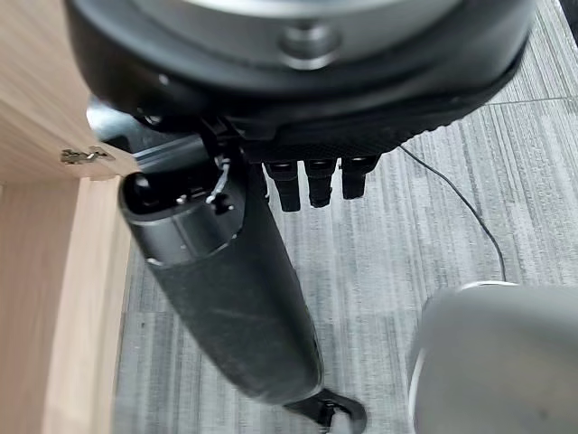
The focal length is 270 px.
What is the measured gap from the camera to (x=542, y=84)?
0.680 meters

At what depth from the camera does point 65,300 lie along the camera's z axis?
0.599 meters

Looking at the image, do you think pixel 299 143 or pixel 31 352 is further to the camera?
pixel 31 352

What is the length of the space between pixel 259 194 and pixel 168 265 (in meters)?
0.027

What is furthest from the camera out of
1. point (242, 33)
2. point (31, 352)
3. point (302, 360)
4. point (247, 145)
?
point (31, 352)

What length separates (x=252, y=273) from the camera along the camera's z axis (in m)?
0.068

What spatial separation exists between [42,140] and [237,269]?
637 millimetres

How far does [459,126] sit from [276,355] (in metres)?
0.797

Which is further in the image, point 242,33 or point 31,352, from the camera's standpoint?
point 31,352

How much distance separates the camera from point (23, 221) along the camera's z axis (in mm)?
636

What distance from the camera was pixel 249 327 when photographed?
74 mm

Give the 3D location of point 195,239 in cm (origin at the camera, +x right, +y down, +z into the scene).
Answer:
(-2.0, 0.3, 6.0)

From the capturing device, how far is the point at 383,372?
56.9cm

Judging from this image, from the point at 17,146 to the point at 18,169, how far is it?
100 mm

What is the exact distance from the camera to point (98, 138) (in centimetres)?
6.0

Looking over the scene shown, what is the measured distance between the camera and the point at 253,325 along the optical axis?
0.074 meters

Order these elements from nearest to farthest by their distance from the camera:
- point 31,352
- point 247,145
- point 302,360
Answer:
point 247,145, point 302,360, point 31,352

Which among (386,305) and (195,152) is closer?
(195,152)

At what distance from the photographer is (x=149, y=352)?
62.8 cm

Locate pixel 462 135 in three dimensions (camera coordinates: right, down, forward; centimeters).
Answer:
(43.1, -22.3, 67.9)

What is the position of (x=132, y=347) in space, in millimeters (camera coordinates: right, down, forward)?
(-359, 281, 635)

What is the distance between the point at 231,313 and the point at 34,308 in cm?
75.9

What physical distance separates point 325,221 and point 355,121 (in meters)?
0.615
